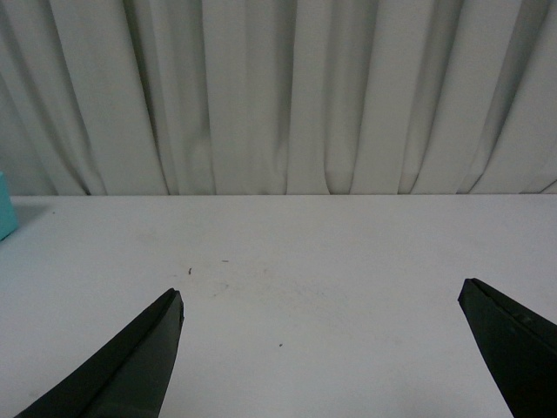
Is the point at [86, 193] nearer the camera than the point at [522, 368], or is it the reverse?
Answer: The point at [522, 368].
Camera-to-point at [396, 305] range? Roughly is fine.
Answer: 45 centimeters.
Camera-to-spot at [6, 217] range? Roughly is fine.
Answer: 58 centimeters.
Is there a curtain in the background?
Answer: Yes, a pale curtain hangs behind the table.
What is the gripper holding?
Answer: Nothing
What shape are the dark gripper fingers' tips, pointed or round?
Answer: Pointed
